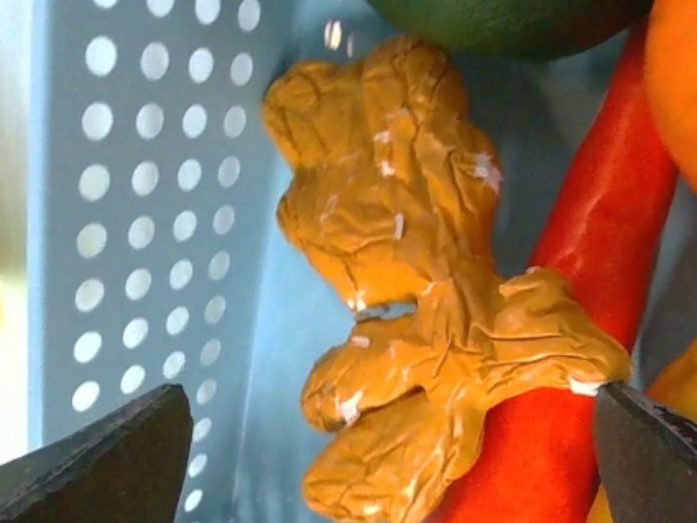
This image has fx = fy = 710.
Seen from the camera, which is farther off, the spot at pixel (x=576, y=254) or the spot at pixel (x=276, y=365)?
The spot at pixel (x=276, y=365).
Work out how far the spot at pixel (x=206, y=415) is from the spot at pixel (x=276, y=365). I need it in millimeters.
About 29 mm.
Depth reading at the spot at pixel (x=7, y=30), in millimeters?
About 293 mm.
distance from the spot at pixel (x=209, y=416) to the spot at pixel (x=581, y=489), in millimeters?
About 135 mm.
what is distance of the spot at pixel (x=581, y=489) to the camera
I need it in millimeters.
About 160 mm.
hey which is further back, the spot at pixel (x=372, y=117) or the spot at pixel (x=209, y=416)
The spot at pixel (x=209, y=416).
